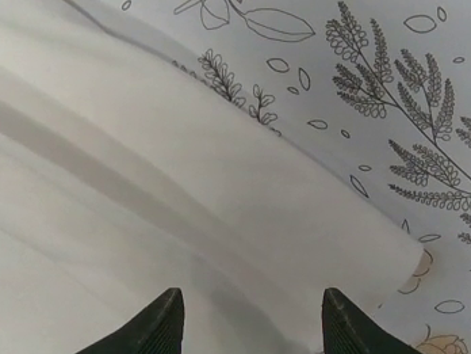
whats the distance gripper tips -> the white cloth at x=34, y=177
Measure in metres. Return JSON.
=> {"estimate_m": 0.083}
